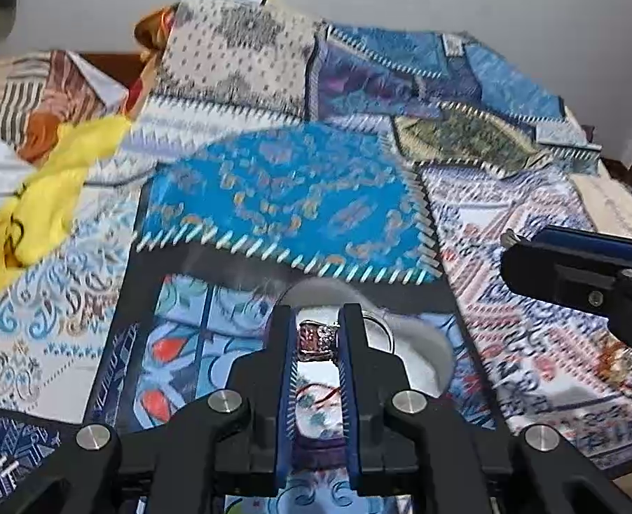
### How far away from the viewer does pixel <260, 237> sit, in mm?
approximately 285 millimetres

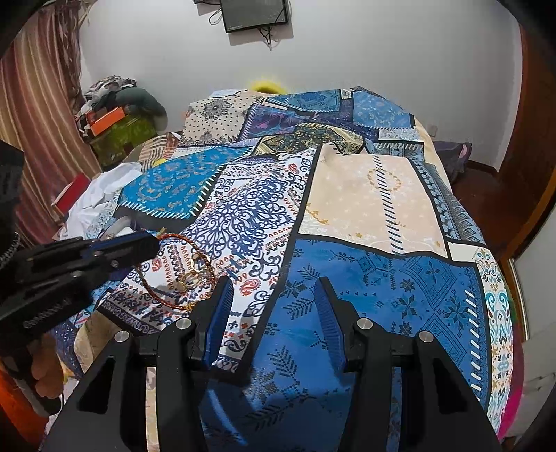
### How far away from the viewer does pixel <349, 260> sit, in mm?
approximately 170 millimetres

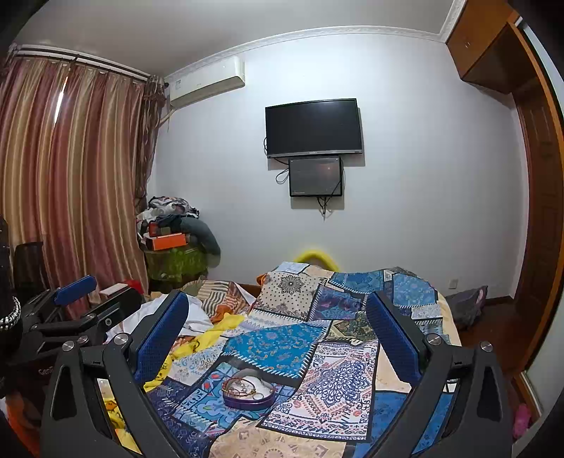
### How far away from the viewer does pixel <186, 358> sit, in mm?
approximately 479 millimetres

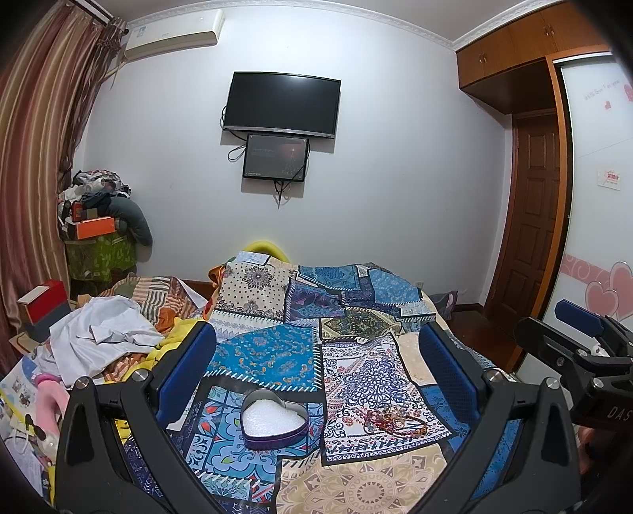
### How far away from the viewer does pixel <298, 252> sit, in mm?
approximately 1698 millimetres

